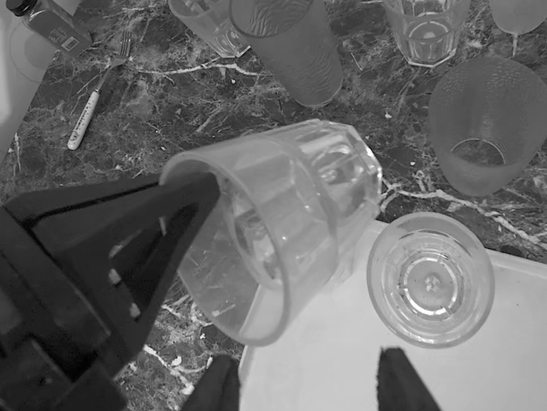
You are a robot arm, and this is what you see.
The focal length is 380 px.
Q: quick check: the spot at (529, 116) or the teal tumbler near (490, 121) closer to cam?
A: The spot at (529, 116) is the nearer one.
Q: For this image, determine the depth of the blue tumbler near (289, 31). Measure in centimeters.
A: It's 30 cm away.
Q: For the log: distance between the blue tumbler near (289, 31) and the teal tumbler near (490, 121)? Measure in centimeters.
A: approx 19 cm
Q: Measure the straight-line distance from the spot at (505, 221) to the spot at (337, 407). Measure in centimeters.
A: 21 cm
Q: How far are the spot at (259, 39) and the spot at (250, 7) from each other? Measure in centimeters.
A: Roughly 6 cm.
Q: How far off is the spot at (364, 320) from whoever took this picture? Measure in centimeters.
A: Maybe 36 cm.
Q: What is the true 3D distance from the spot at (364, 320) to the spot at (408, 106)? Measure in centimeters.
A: 21 cm or so.
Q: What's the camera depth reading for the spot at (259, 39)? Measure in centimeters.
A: About 31 cm.
